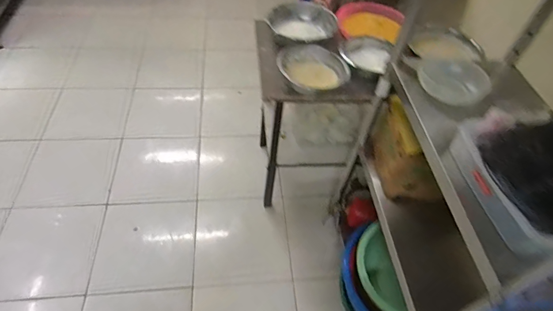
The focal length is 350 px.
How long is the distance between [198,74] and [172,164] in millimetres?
665

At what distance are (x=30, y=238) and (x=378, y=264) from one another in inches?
55.32

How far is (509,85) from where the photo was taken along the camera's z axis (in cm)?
111.4

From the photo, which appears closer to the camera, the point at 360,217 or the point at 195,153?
the point at 360,217

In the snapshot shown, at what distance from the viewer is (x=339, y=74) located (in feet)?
3.605

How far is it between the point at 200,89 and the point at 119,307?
49.42 inches

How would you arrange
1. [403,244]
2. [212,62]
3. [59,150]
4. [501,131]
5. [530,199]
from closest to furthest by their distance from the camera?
[530,199] → [501,131] → [403,244] → [59,150] → [212,62]

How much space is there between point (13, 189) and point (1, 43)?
121.2 centimetres

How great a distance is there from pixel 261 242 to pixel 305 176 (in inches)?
14.23

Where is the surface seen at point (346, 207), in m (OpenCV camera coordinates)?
(0.300, 0.223, 1.491)

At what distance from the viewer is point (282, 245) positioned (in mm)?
1528

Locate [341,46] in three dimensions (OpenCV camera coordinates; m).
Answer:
(0.214, -0.358, 1.151)

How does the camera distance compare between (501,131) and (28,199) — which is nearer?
(501,131)

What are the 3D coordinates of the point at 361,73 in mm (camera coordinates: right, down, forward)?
(277, -267, 1149)

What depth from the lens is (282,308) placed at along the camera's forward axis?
1334 millimetres

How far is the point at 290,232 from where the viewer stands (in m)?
1.560

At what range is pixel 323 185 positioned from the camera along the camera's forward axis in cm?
158.5

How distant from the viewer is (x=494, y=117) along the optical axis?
2.373 feet

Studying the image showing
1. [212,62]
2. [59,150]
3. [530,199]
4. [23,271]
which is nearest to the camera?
[530,199]

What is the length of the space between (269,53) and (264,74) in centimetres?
12.7

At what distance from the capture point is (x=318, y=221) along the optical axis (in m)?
1.525

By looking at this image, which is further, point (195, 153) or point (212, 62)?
point (212, 62)

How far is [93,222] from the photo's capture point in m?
1.530
